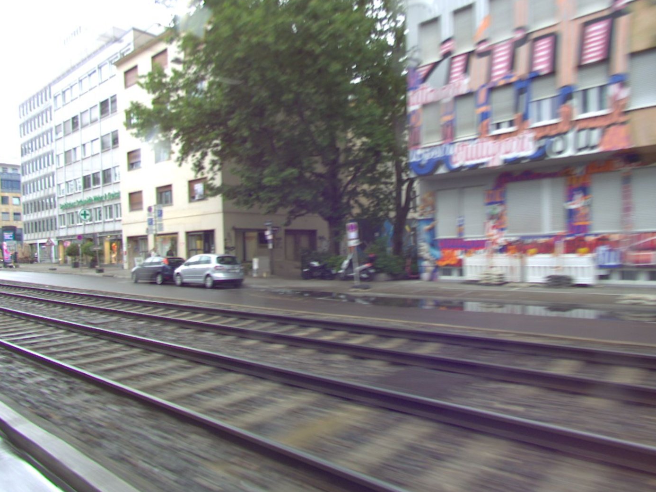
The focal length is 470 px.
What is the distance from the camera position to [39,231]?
79.2m

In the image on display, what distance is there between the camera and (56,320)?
1204 centimetres

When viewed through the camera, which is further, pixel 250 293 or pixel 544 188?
pixel 250 293

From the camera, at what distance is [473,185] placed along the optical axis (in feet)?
62.1

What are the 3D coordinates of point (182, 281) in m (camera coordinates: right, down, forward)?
(-7.04, 1.69, 22.84)

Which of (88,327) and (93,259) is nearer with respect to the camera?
(88,327)

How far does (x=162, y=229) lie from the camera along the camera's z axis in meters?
28.8

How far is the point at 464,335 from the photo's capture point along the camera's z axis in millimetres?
7966

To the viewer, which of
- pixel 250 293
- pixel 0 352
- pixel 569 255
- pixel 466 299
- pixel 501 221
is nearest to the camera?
pixel 0 352

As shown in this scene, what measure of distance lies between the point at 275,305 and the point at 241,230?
16.4 m

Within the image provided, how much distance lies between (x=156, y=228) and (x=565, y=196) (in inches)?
883

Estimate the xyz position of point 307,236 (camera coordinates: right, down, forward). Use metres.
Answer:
(-1.62, -0.70, 36.29)

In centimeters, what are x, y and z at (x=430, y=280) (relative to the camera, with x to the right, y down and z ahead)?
(442, 143, 2032)

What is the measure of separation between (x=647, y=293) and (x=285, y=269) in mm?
16534

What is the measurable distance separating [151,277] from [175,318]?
14.1 meters

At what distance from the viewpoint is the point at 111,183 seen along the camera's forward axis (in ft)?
144

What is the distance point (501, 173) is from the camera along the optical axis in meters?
18.2

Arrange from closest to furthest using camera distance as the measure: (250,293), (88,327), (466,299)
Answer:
(88,327) < (466,299) < (250,293)

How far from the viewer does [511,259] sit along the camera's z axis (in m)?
16.9

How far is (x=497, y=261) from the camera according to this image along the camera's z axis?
58.1 ft

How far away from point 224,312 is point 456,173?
10696mm

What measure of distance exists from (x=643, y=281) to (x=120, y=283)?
28.9 metres

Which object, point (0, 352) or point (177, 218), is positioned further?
point (177, 218)
